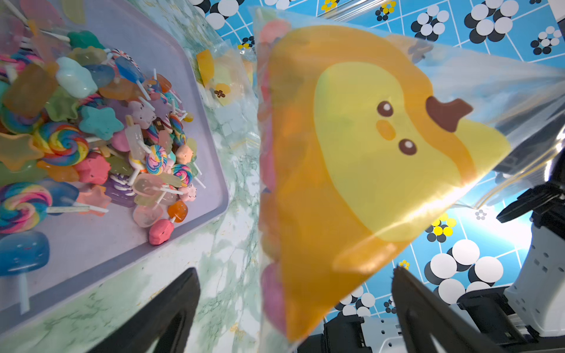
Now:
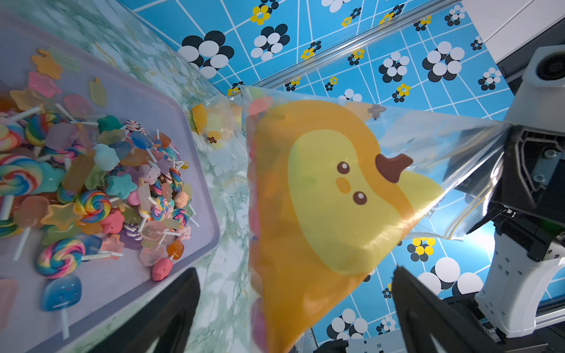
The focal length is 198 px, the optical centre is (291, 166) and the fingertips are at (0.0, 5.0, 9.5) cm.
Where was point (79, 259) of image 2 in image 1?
[42, 211]
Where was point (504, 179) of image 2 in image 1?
out of view
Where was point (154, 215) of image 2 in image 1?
[149, 167]
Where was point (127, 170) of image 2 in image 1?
[110, 103]
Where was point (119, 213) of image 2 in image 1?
[103, 159]
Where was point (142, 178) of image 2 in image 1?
[131, 117]
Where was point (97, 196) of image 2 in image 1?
[67, 131]
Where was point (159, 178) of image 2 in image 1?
[155, 123]
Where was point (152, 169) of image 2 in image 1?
[144, 108]
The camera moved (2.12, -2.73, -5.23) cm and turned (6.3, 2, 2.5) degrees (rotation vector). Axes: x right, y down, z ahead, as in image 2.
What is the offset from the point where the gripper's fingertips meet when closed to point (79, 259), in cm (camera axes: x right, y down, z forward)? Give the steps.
Same point in image 1: (42, 211)
Lens distortion: small
Corrected for the turn = (42, 211) rotated by (-6.3, -2, -2.5) degrees = (17, 249)
Disparity in x = 17 - 79 = -62 px
Pixels from centre = 17 - 291 = -274 px
Depth = (focal length · move right - pixels from centre · move ahead) / disparity = (198 · 2.12 - (-274) · (-5.23)) / (-62) = (419.76 - 1433.02) / (-62) = -1013.26 / (-62) = 16.3 cm
Right of the camera ≈ -17.6 cm
Down from the camera ≈ 7.2 cm
Offset = (right, down, depth) - fingertips = (-17.6, 7.2, 16.3) - (0.0, 5.0, 9.5) = (-17.6, 2.2, 6.8) cm
Is that point where the fingertips would close? no
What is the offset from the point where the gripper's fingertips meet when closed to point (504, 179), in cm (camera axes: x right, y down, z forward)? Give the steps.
Same point in image 1: out of view, so can't triangulate
Estimated depth ≈ 15.8 cm
Right of the camera = (x - centre x) · depth / focal length = (504 - 291) · 15.8 / 198 = 17.0 cm
Down from the camera = (y - centre y) · depth / focal length = (179 - 166) · 15.8 / 198 = 1.0 cm
Offset = (right, down, depth) - fingertips = (17.0, 1.0, 15.8) - (0.0, 5.0, 9.5) = (17.0, -4.0, 6.3) cm
Is that point where the fingertips would close? no
